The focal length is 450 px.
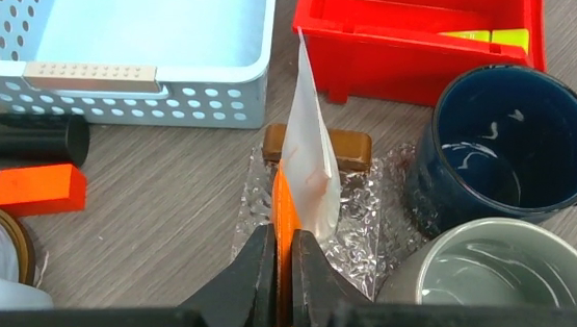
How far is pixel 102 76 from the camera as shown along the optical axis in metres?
0.262

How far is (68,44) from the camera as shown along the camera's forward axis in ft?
1.232

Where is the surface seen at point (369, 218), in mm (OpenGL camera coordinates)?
(45, -31, -250)

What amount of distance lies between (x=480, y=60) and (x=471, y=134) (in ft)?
0.161

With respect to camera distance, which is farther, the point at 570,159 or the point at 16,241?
the point at 16,241

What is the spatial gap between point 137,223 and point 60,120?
8.8 cm

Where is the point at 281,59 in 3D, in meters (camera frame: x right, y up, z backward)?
(-0.006, 0.083, -0.369)

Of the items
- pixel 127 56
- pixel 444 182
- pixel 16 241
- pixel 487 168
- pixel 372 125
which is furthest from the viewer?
pixel 127 56

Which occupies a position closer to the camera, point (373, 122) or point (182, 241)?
point (182, 241)

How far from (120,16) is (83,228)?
0.188m

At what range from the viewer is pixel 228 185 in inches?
12.63

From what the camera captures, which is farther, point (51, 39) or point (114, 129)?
point (51, 39)

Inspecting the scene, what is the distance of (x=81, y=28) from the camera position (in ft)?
1.256

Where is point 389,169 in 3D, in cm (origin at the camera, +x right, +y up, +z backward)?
(7.2, -0.4, -32.3)

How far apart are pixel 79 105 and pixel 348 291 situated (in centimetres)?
28.2

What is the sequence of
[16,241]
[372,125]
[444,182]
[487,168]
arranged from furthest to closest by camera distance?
[372,125] > [487,168] > [16,241] > [444,182]

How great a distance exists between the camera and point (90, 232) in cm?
30.8

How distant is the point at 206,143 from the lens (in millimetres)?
336

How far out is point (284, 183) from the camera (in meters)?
0.134

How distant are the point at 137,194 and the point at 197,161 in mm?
48

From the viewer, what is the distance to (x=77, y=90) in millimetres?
276

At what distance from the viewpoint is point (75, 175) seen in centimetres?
30.5

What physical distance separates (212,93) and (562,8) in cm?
31.2
